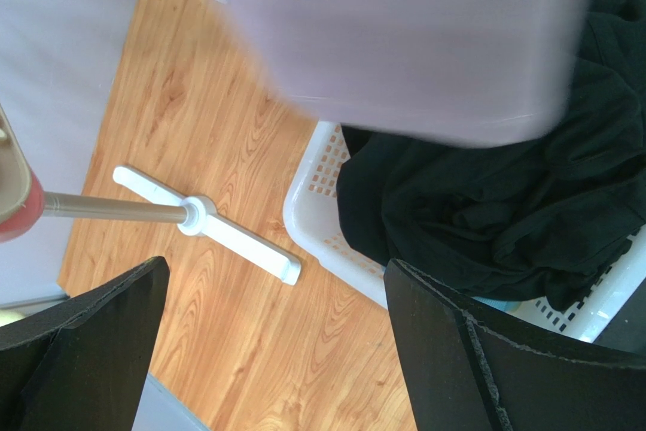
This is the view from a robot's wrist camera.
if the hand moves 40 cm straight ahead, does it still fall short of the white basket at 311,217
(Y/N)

N

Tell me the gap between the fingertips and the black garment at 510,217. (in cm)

21.5 cm.

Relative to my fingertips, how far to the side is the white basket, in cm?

Close to 3.2 cm right.

